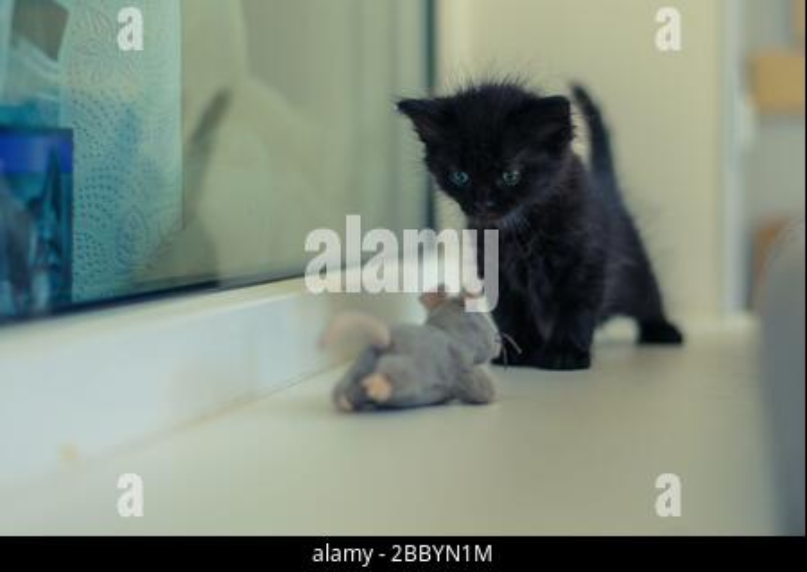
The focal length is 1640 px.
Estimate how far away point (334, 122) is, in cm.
111.9
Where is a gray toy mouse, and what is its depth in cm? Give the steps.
Location: (418, 357)
Endpoints: (336, 386), (499, 343)
Apparent span = √((499 - 336)² + (386 - 343)²) = 169 px
Real span ≈ 8.3 cm
Depth = focal length · real span / apparent span = 1640 · 8.3 / 169 = 80.5 cm
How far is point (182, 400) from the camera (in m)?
0.783
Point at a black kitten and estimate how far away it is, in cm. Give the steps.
Location: (542, 219)
Endpoints: (470, 86), (642, 341)
Apparent span = √((642 - 470)² + (341 - 86)²) = 308 px
Real span ≈ 17.7 cm
Depth = focal length · real span / apparent span = 1640 · 17.7 / 308 = 94.2 cm
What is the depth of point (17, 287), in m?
0.724
